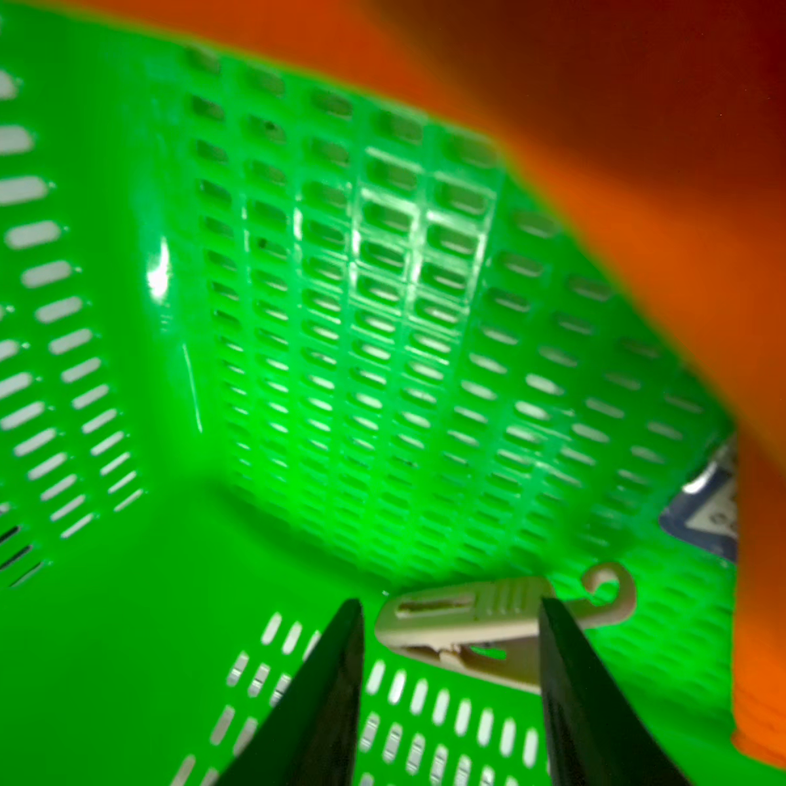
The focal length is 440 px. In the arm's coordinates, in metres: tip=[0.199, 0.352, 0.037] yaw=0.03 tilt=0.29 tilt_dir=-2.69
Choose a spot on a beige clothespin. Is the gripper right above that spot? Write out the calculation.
Beige clothespin: at (469, 614)
Going straight down, the gripper lands at: (476, 534)
Gap right in the picture ≈ 0.001 m
Gap up in the picture ≈ -0.017 m
Picture right, in the arm's axes = (cos(yaw), sin(yaw)) = (cos(0.03), sin(0.03)) = (1.000, 0.030)
Picture up, in the arm's axes = (-sin(yaw), cos(yaw)) = (-0.030, 1.000)
Move = gap right · picture right + gap up · picture up = 0.001 · (1.000, 0.030) + (-0.017) · (-0.030, 1.000) = (0.002, -0.017) m
Target = tip + move = (0.199, 0.352) + (0.002, -0.017) = (0.201, 0.335) m
Distance to move = √(0.002² + (-0.017)²) = 0.017 m
Lined up (within 0.02 m)? 0.017 < 0.02, so yes
